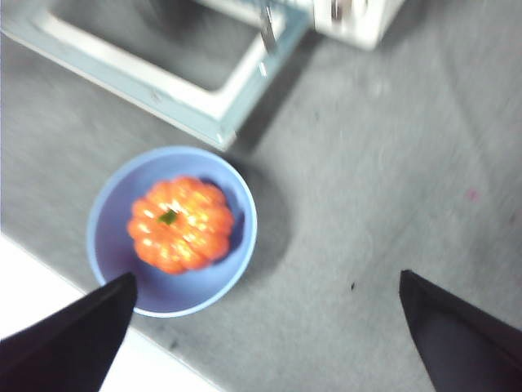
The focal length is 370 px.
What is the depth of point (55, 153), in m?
0.38
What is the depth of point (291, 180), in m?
0.35
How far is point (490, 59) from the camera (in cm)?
35.8
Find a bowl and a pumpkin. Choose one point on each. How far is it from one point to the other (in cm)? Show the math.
Bowl: at (165, 296), depth ≈ 29.6 cm
Pumpkin: at (180, 224), depth ≈ 28.8 cm
Difference in the image plane ≈ 5.9 cm
Depth difference = 29.6 − 28.8 = 0.8 cm
Distance = √(difference in the image plane² + depth difference²) = √(5.9² + 0.8²) = 6.0 cm
